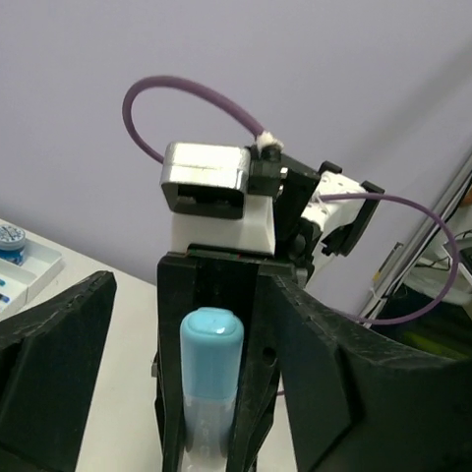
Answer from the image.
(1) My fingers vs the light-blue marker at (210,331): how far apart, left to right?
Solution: Right: 0.8 cm.
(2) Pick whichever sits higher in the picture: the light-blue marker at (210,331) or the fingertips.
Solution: The fingertips.
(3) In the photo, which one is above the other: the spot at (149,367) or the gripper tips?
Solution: The gripper tips.
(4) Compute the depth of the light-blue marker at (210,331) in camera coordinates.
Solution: 14.3 cm.
